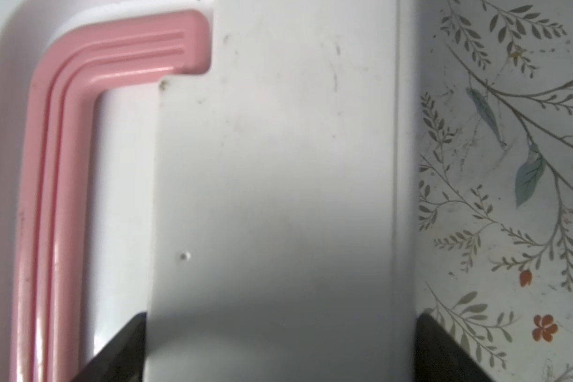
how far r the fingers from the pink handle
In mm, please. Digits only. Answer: 92
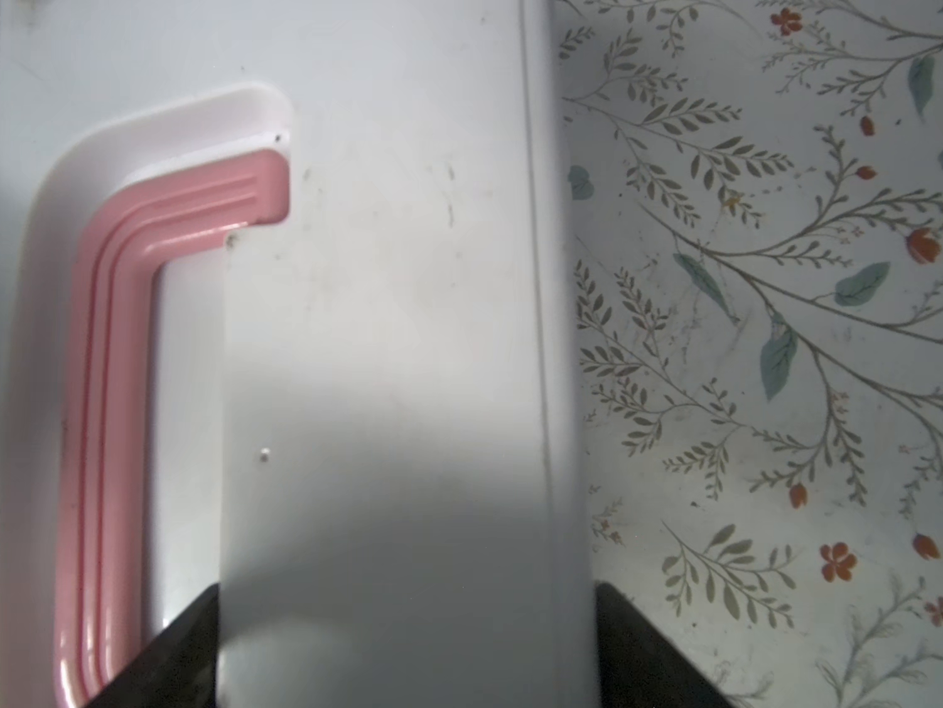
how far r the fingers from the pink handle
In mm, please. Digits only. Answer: 100
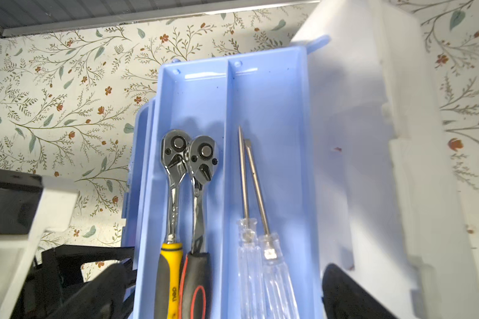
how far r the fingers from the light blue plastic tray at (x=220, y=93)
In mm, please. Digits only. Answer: 133
